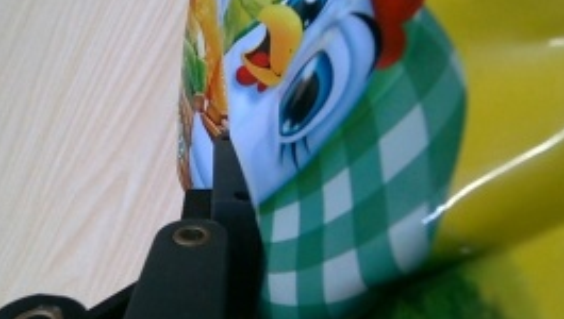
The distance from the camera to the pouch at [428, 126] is 6.0 cm.
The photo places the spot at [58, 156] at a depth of 24.8 cm.
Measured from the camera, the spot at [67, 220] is 22.8 cm away.
